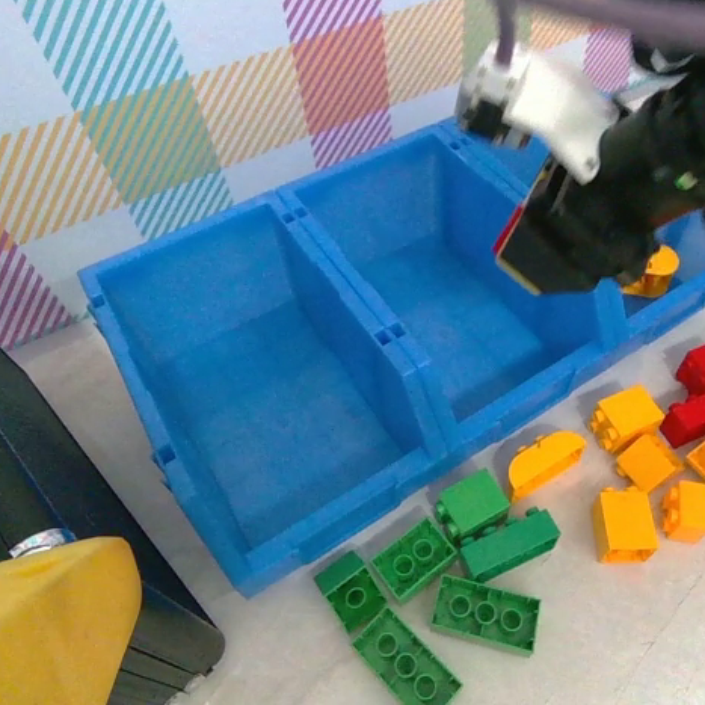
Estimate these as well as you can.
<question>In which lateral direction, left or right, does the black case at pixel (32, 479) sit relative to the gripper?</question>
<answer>left</answer>
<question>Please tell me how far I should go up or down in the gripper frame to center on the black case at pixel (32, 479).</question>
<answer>72 mm down</answer>
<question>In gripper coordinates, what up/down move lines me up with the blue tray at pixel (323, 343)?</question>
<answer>148 mm down</answer>
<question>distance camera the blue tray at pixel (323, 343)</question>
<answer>504 mm</answer>
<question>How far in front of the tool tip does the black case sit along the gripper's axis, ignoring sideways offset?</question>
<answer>111 mm</answer>
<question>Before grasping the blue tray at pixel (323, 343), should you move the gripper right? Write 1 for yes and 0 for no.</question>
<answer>0</answer>
